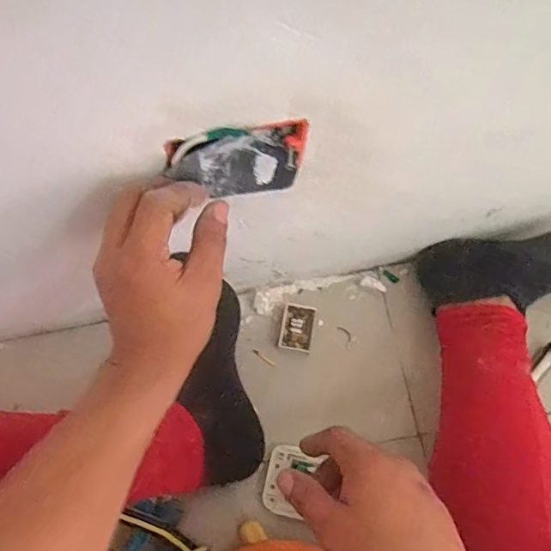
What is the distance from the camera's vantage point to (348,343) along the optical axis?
2.036ft

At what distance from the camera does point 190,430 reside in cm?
47.3

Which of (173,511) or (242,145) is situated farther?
(173,511)

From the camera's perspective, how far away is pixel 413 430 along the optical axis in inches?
22.90

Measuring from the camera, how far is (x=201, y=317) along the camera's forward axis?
0.357 meters

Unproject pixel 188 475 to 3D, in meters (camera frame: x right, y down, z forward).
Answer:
(-0.079, 0.182, 0.482)

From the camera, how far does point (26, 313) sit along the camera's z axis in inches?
21.51

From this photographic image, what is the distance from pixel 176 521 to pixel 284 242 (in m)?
0.292

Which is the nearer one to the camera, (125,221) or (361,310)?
(125,221)

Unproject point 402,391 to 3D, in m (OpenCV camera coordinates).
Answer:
(0.144, 0.131, 0.600)

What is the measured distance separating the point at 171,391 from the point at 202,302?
0.216 feet

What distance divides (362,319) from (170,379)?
327 millimetres

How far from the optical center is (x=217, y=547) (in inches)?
20.25

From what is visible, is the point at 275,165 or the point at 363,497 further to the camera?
the point at 275,165

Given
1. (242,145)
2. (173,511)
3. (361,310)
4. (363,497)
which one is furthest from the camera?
(361,310)

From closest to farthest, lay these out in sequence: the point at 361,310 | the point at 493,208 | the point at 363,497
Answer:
the point at 363,497, the point at 493,208, the point at 361,310

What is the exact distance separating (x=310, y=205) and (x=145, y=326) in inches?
8.42

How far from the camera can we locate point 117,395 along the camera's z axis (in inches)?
13.49

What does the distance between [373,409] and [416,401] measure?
49 millimetres

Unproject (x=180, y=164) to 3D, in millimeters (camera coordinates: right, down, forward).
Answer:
(-67, -79, 377)

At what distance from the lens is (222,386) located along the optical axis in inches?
21.45

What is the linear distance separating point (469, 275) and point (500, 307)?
0.094 m

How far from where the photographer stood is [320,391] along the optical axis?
0.600 metres
